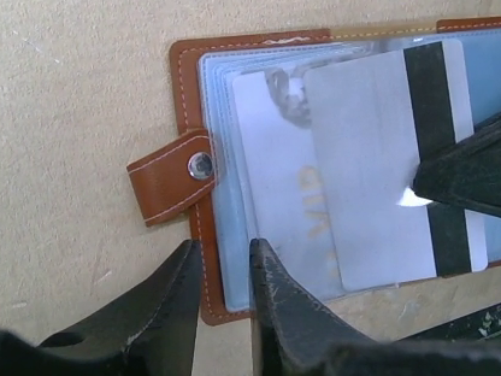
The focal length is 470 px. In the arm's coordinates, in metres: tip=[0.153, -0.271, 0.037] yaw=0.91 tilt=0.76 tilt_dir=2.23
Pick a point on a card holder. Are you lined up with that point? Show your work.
Card holder: at (491, 93)
Going straight down, the gripper lands at: (213, 234)
Gap right in the image ≈ 0.110 m
Gap up in the image ≈ 0.053 m
Image right, in the arm's axes = (cos(yaw), sin(yaw)) = (cos(0.91), sin(0.91)) = (0.614, 0.790)
Image up, in the arm's axes = (-sin(yaw), cos(yaw)) = (-0.790, 0.614)
Move = gap right × image right + gap up × image up = 0.110 × (0.614, 0.790) + 0.053 × (-0.790, 0.614) = (0.026, 0.119) m
Target = tip + move = (0.153, -0.271) + (0.026, 0.119) = (0.179, -0.152) m
Length of the move = √(0.026² + 0.119²) = 0.122 m
Lined up (within 0.02 m)? 0.122 ≥ 0.02, so no
